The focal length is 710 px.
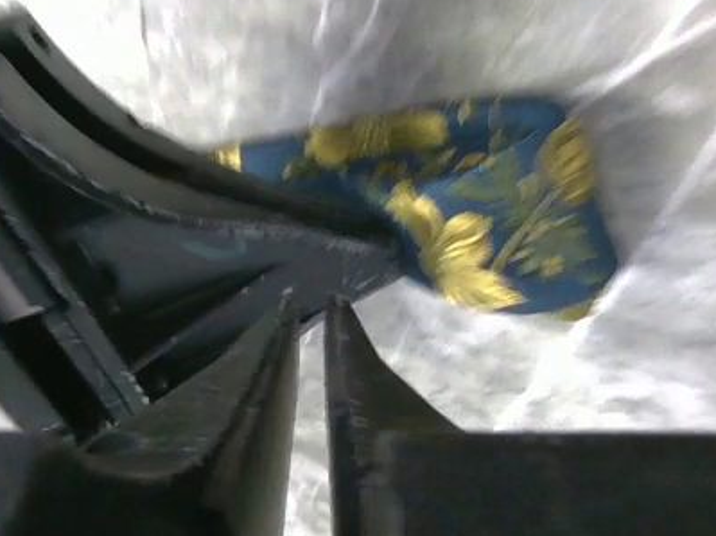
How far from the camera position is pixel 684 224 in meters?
0.171

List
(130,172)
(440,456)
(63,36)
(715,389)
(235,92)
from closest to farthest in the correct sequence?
(440,456), (130,172), (715,389), (235,92), (63,36)

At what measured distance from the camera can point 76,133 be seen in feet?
0.493

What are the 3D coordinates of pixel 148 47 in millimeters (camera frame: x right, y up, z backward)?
(-83, 87, -270)

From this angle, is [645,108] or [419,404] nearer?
[419,404]

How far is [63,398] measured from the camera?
0.164 meters

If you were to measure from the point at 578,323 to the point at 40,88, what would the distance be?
152 mm

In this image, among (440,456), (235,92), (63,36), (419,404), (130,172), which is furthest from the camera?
(63,36)

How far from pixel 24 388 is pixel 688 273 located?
15.8 cm

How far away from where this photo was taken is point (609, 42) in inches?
6.50

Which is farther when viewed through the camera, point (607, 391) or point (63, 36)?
point (63, 36)

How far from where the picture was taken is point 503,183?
14.9 cm

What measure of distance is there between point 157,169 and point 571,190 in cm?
10.1

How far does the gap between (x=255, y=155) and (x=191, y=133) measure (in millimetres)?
44

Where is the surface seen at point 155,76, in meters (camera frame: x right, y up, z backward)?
(-0.081, 0.076, -0.274)

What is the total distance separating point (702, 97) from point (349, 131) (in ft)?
0.331

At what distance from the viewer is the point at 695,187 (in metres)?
0.166

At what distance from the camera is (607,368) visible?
19.8cm

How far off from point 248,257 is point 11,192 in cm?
6.2

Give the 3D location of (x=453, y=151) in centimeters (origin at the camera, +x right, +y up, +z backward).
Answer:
(2.6, 3.2, -19.3)

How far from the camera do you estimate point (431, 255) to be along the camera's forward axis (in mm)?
175

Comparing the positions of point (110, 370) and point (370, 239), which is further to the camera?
point (370, 239)

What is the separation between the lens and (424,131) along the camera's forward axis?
0.658ft
